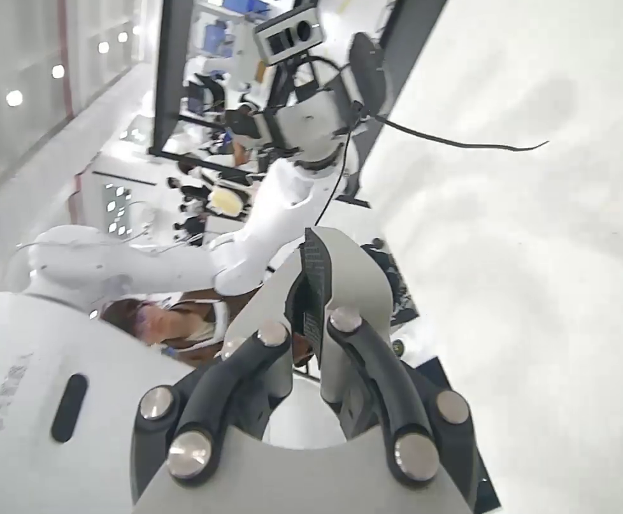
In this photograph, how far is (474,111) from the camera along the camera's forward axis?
1.172 ft

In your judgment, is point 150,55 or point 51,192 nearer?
point 51,192

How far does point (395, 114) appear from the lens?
52.2 cm

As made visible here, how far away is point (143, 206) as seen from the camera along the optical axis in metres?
4.21

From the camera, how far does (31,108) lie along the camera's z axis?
10.437ft

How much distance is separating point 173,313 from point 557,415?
3.561 ft

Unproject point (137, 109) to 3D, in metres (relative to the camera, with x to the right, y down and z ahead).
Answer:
(-2.787, -2.290, 4.641)

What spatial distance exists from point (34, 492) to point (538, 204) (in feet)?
1.70

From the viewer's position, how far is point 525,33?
11.72 inches

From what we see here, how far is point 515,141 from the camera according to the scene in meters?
0.30

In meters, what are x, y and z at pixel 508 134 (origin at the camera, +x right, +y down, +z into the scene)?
(0.211, -0.129, 0.310)

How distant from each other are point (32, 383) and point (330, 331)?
361 millimetres

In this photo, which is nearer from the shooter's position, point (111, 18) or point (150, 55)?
point (111, 18)

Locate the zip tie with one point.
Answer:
[464,144]

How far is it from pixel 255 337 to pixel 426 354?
71.2 cm

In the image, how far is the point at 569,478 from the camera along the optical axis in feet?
0.73

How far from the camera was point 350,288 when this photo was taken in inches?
3.38

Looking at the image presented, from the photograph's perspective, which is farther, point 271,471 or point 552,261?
point 552,261
